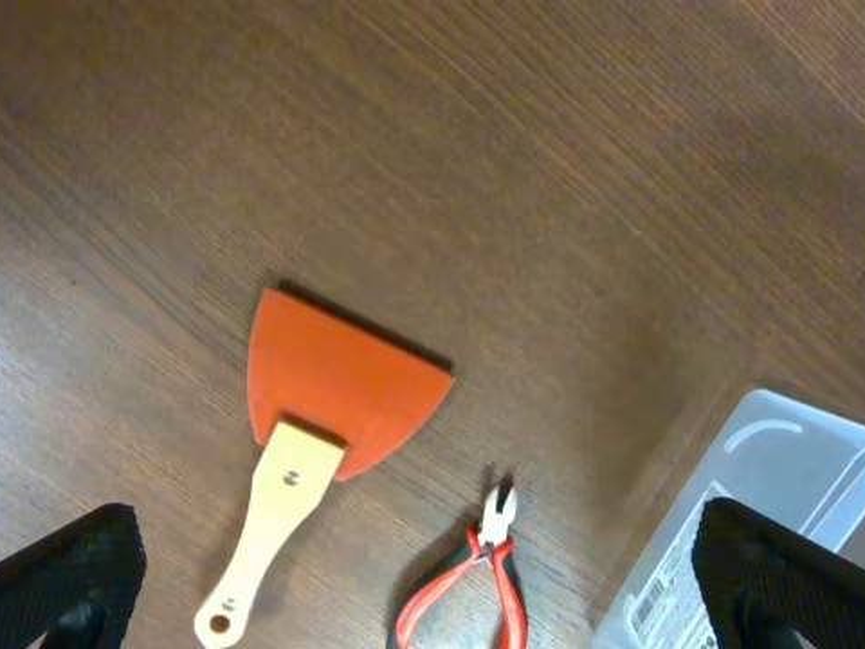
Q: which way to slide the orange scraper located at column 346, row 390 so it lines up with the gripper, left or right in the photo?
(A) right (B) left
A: A
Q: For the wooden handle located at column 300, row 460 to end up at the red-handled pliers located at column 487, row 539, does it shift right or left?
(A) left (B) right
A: B
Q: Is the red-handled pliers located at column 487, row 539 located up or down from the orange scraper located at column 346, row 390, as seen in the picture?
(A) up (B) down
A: B
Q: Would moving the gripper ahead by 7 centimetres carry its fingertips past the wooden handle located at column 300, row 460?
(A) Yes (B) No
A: B
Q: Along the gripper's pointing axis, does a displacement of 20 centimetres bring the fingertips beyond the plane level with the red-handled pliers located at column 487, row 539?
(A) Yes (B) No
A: A
